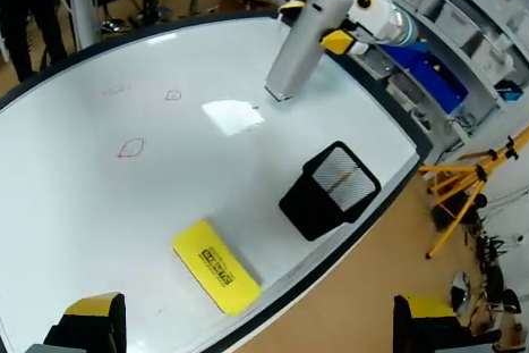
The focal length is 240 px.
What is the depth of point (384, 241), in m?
1.298
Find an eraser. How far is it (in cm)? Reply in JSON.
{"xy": [215, 266], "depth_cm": 24.8}
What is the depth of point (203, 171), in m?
0.321
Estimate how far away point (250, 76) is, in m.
0.432
